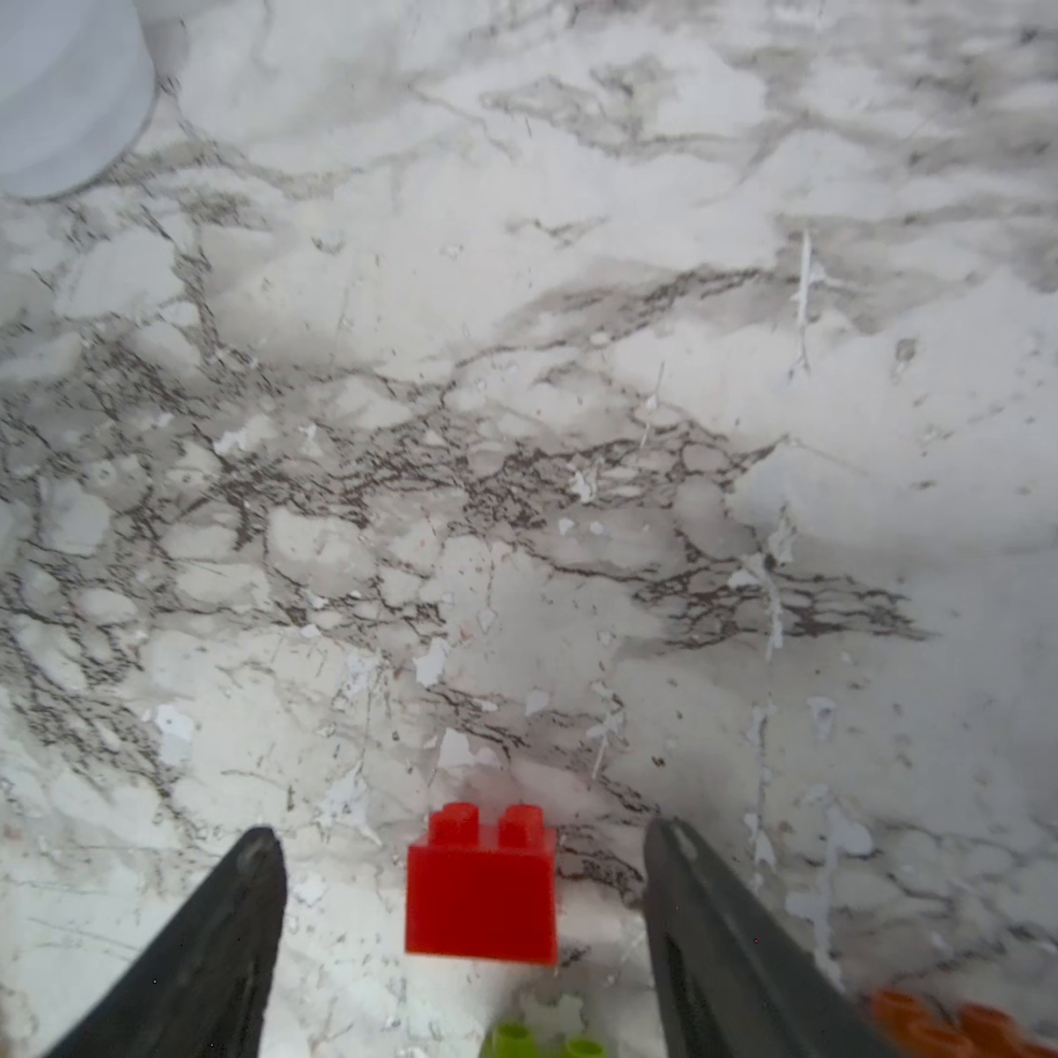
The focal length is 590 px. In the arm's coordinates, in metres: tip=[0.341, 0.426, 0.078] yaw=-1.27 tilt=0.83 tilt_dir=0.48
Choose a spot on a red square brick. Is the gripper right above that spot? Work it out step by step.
Red square brick: at (484, 889)
Spot straight below the gripper: (487, 836)
Offset right in the picture ≈ -0.001 m
Offset up in the picture ≈ -0.010 m
Picture right, in the arm's axes = (cos(yaw), sin(yaw)) = (cos(-1.27), sin(-1.27)) = (0.296, -0.955)
Picture up, in the arm's axes = (-sin(yaw), cos(yaw)) = (0.955, 0.296)
Move = offset right × picture right + offset up × picture up = -0.001 × (0.296, -0.955) + (-0.010) × (0.955, 0.296) = (-0.010, -0.002) m
New position = tip + move = (0.341, 0.426) + (-0.010, -0.002) = (0.331, 0.424) m
Distance to move = √((-0.010)² + (-0.002)²) = 0.010 m
Lined up (within 0.02 m)? 0.010 < 0.02, so yes
